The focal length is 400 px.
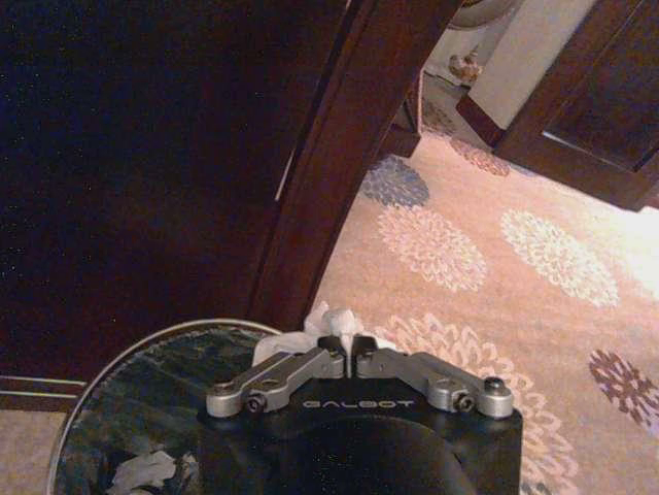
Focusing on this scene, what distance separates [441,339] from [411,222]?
40.5cm

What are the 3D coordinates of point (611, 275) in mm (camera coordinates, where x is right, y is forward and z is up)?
(975, 1362, -88)

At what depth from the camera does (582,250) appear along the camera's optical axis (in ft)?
4.714

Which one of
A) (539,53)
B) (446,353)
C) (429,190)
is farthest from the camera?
(539,53)

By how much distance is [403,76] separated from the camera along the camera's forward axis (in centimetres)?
31.9

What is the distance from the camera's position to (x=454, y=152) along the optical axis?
5.544 feet

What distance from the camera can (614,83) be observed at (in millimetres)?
1658

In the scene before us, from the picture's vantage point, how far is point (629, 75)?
1.640 metres

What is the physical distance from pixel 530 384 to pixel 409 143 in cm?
71.1

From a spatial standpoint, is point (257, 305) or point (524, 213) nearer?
point (257, 305)

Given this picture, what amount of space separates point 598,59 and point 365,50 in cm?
180.1

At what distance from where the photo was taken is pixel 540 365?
88.5 cm

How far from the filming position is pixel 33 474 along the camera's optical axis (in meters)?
0.443

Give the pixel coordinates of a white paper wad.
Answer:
(332, 323)

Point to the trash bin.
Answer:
[134,413]

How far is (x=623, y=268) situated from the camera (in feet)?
4.736

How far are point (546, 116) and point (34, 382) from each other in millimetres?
1976

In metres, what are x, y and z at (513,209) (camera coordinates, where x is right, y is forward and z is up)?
(0.687, 1.467, 0.147)

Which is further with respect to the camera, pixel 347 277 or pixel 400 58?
pixel 347 277
